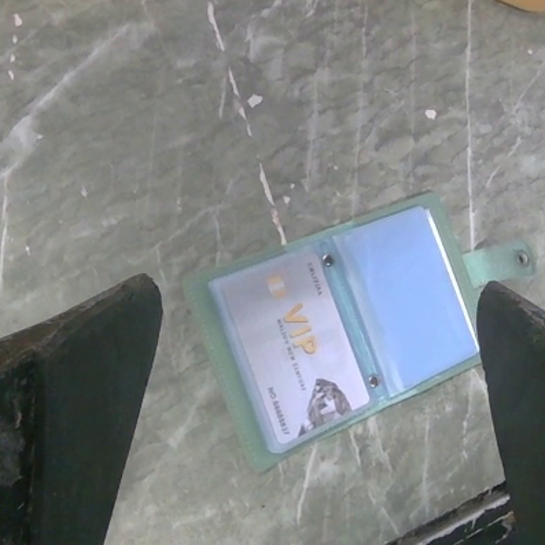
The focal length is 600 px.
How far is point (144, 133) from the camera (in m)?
0.318
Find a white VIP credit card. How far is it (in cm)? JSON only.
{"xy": [301, 369], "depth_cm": 30.8}
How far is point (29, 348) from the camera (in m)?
0.095
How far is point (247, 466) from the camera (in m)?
0.302
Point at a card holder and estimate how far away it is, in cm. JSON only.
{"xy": [337, 315], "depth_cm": 32.1}
